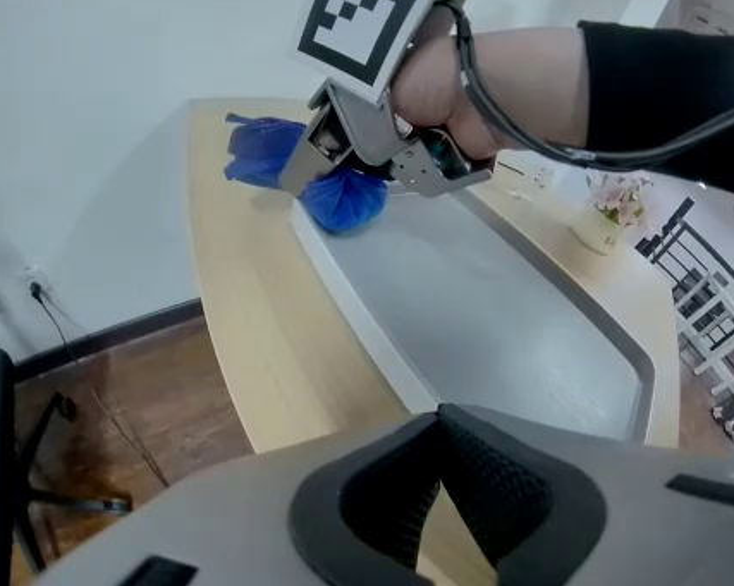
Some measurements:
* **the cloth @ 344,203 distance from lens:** 22.2 cm.
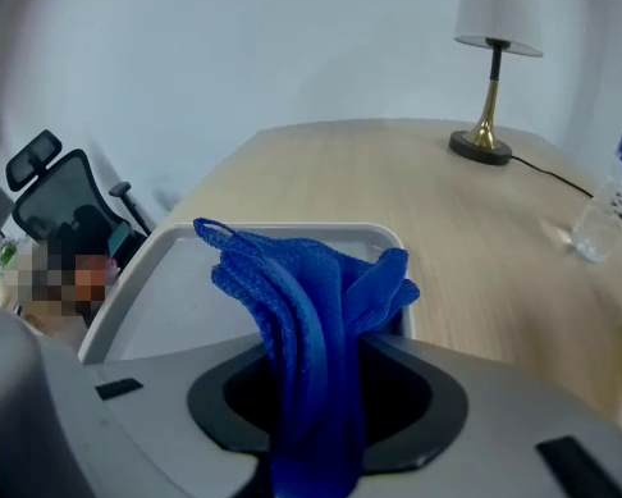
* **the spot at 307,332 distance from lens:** 7.8 cm.
